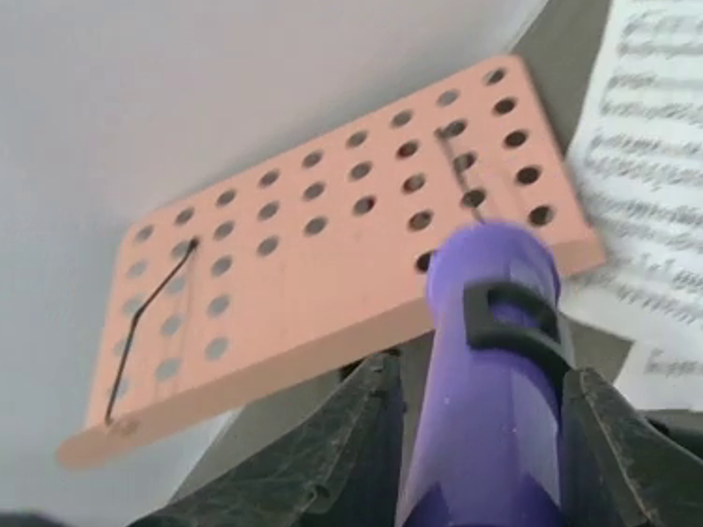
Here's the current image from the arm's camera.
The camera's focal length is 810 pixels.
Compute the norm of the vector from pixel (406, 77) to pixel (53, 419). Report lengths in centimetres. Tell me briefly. roughly 54.3 centimeters
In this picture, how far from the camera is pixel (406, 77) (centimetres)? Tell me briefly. About 72.0 centimeters from the camera.
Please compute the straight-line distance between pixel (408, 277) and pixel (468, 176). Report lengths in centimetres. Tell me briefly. Around 9.5 centimeters, point to point.
